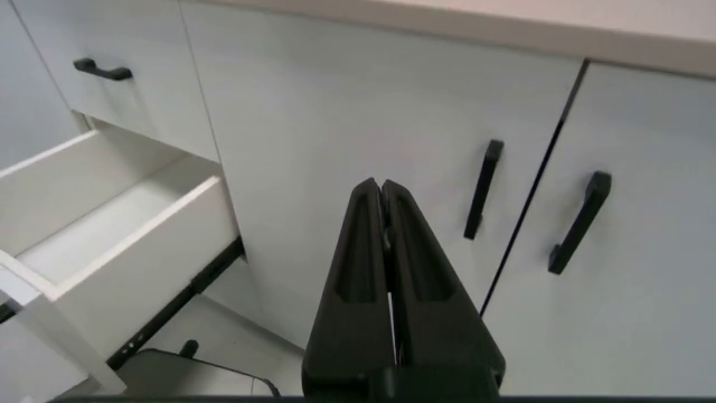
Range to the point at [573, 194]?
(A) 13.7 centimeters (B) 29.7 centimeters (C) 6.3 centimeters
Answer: B
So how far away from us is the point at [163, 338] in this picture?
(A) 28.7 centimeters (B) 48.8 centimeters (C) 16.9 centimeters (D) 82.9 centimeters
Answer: D
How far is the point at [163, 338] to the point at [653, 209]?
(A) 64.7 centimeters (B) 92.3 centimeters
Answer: B
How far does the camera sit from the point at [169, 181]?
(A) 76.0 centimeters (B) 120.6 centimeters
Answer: A
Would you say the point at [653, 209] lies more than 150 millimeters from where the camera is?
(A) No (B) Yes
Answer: B
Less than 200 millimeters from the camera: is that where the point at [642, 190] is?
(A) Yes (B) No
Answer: B
